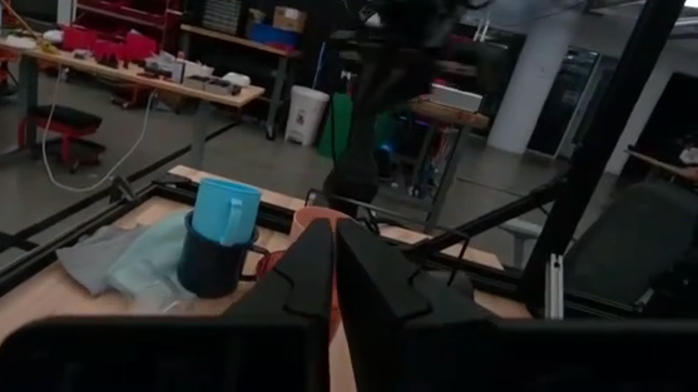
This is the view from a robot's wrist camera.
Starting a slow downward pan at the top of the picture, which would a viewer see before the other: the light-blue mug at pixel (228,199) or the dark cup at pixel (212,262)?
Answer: the light-blue mug
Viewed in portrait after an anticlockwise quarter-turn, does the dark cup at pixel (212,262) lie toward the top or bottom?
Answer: bottom
